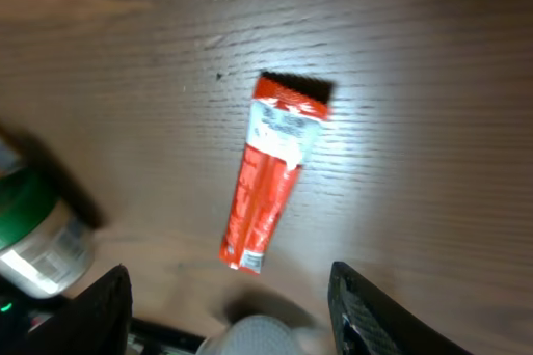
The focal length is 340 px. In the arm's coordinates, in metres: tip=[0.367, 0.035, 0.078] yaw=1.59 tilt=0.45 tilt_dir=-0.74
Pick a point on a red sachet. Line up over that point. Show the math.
Red sachet: at (273, 171)
Where the gripper would land: (282, 129)
Gap right in the image ≈ -0.001 m
Gap up in the image ≈ -0.025 m
Image right, in the arm's axes = (cos(yaw), sin(yaw)) = (cos(1.59), sin(1.59)) = (-0.019, 1.000)
Image up, in the arm's axes = (-sin(yaw), cos(yaw)) = (-1.000, -0.019)
Move = gap right * image right + gap up * image up = -0.001 * (-0.019, 1.000) + (-0.025) * (-1.000, -0.019) = (0.025, -0.001) m
Goal = tip + move = (0.367, 0.035) + (0.025, -0.001) = (0.392, 0.034) m
Distance to move = sqrt(0.025^2 + (-0.001)^2) = 0.025 m
Lined up already (within 0.02 m)? 0.025 >= 0.02, so no
